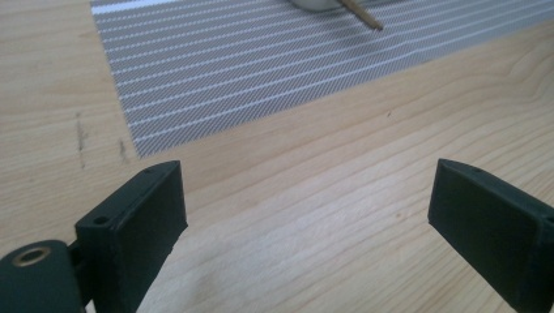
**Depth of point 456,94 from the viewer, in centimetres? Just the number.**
20.9

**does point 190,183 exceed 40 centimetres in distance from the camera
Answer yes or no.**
No

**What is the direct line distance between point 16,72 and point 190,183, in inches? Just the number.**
5.8

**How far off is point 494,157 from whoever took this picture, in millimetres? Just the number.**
179

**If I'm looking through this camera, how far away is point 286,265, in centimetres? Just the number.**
13.4

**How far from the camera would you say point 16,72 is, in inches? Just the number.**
7.4

